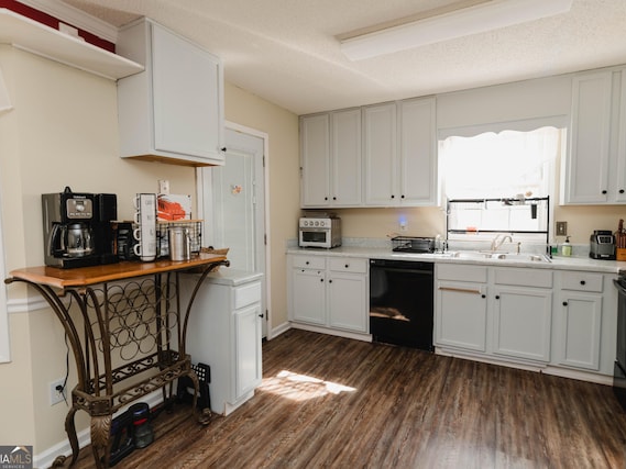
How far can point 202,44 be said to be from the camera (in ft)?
7.98

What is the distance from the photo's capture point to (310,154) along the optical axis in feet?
13.7

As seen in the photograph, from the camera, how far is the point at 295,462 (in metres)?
1.92

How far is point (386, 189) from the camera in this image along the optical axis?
380cm

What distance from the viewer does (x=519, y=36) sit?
7.60ft

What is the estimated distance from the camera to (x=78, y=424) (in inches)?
81.8

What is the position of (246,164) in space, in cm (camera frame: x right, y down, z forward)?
(-65, -69, 340)

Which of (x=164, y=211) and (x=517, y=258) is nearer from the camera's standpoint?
(x=164, y=211)

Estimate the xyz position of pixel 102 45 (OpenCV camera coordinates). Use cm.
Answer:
(-131, -118, 217)

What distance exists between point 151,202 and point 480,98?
3.08 meters

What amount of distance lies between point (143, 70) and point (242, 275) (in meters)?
1.44

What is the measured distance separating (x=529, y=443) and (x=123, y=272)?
2.47m

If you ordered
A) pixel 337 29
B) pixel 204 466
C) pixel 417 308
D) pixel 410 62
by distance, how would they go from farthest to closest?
pixel 417 308, pixel 410 62, pixel 337 29, pixel 204 466

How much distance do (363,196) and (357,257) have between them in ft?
2.47

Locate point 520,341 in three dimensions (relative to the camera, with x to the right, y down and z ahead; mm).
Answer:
(1768, 907, 2945)

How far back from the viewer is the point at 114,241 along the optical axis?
6.80 ft

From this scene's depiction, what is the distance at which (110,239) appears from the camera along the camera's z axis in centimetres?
207

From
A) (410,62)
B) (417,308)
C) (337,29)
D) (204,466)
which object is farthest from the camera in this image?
(417,308)

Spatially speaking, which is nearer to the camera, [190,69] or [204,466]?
[204,466]

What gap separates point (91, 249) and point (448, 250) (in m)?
3.22

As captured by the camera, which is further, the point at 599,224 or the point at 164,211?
the point at 599,224

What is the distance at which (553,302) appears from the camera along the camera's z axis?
282 cm

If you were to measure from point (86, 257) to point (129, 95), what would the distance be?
1.06m
